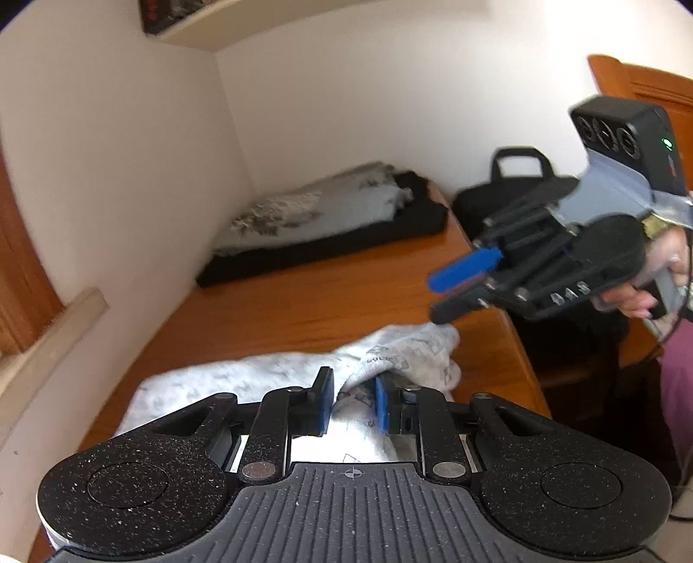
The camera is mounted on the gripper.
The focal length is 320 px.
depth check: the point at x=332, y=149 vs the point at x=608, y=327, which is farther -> The point at x=332, y=149, I'd say.
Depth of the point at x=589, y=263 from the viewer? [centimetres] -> 13.9 cm or so.
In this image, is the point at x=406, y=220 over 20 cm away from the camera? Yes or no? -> Yes.
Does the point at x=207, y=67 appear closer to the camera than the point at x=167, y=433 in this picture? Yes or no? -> No.
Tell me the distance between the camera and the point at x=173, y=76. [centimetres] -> Close to 42.8 cm.
